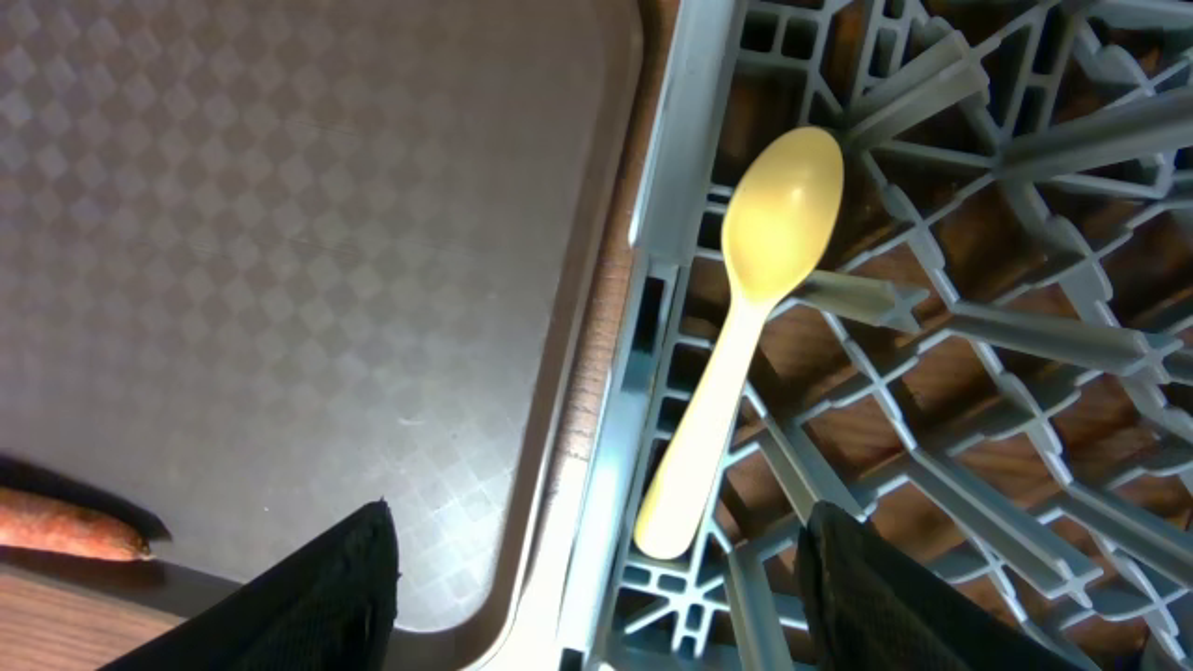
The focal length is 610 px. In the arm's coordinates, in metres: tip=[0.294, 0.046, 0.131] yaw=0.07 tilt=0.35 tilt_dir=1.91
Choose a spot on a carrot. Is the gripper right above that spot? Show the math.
Carrot: at (47, 524)
Where the gripper would land: (608, 469)
Offset right in the image ~ -0.243 m
Offset up in the image ~ -0.063 m
Image right, in the arm's axes = (cos(yaw), sin(yaw)) = (cos(0.07), sin(0.07)) = (0.998, 0.070)
Image up, in the arm's axes = (-sin(yaw), cos(yaw)) = (-0.070, 0.998)
Move = offset right * image right + offset up * image up = -0.243 * (0.998, 0.070) + (-0.063) * (-0.070, 0.998) = (-0.238, -0.080) m
Goal = tip + move = (0.294, 0.046) + (-0.238, -0.080) = (0.056, -0.034) m
Distance to move = sqrt((-0.238)**2 + (-0.080)**2) = 0.251 m
Lined up (within 0.02 m)? 0.251 >= 0.02, so no
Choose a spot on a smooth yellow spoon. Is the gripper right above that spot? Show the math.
Smooth yellow spoon: at (780, 217)
Where the gripper would land: (608, 469)
Offset right in the image ~ 0.046 m
Offset up in the image ~ 0.061 m
Image right, in the arm's axes = (cos(yaw), sin(yaw)) = (cos(0.07), sin(0.07)) = (0.998, 0.070)
Image up, in the arm's axes = (-sin(yaw), cos(yaw)) = (-0.070, 0.998)
Move = offset right * image right + offset up * image up = 0.046 * (0.998, 0.070) + 0.061 * (-0.070, 0.998) = (0.042, 0.064) m
Goal = tip + move = (0.294, 0.046) + (0.042, 0.064) = (0.336, 0.110) m
Distance to move = sqrt(0.042**2 + 0.064**2) = 0.077 m
Lined up (within 0.02 m)? 0.077 >= 0.02, so no
